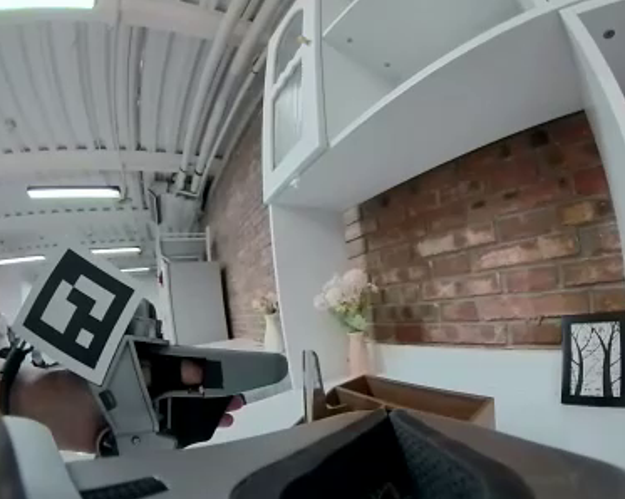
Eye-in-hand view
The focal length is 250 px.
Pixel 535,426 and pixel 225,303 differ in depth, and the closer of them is pixel 535,426.
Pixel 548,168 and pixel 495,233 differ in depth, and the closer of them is pixel 548,168.
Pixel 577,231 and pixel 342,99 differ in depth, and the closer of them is pixel 577,231.
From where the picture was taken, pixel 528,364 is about 0.316 metres away.
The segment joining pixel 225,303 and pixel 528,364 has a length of 2.849 metres.
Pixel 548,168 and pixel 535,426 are 0.514 metres apart.
